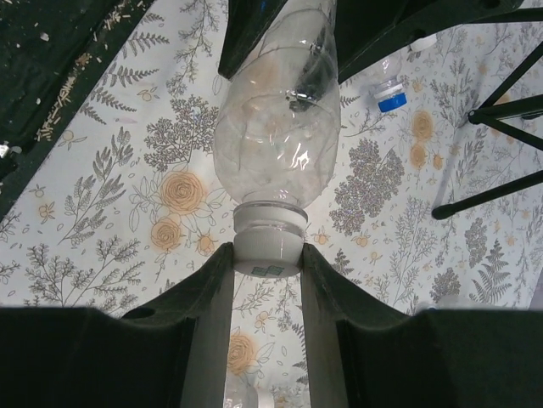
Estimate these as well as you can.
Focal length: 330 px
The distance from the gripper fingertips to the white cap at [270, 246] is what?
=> 2.2cm.
